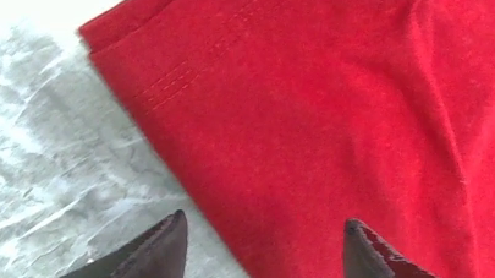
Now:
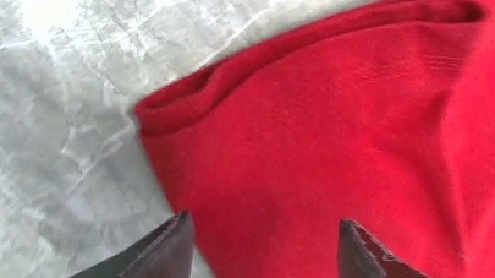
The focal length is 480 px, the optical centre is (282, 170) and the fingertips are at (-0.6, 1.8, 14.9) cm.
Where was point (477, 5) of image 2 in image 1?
out of view
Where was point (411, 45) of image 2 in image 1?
out of view
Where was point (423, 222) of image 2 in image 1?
[411, 143]
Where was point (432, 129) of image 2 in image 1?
[402, 37]
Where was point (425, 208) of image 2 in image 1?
[412, 128]
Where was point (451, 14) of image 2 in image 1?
out of view
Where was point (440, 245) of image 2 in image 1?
[433, 169]
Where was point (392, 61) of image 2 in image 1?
out of view
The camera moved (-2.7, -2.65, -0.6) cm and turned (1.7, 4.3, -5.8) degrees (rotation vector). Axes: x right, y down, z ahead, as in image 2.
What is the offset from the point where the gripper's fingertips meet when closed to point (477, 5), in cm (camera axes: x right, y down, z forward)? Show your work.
Same point in image 1: out of view, so can't triangulate
Depth by eye ≈ 16.2 cm
Right of the camera = (x - centre x) · depth / focal length = (477 - 282) · 16.2 / 480 = 6.6 cm
Down from the camera = (y - centre y) · depth / focal length = (5 - 170) · 16.2 / 480 = -5.6 cm
From the fingertips = (right, down, depth) - fingertips = (6.6, -5.6, 16.2) - (-0.6, 1.8, 14.9) = (7.2, -7.4, 1.3) cm
If I closed now, would that point be between the fingertips? no
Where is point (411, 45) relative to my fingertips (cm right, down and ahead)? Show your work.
Same point in image 1: out of view, so can't triangulate
Depth by eye ≈ 16.9 cm
Right of the camera = (x - centre x) · depth / focal length = (411 - 282) · 16.9 / 480 = 4.5 cm
Down from the camera = (y - centre y) · depth / focal length = (45 - 170) · 16.9 / 480 = -4.4 cm
From the fingertips = (right, down, depth) - fingertips = (4.5, -4.4, 16.9) - (-0.6, 1.8, 14.9) = (5.1, -6.2, 2.0) cm
If I closed now, would that point be between the fingertips? no
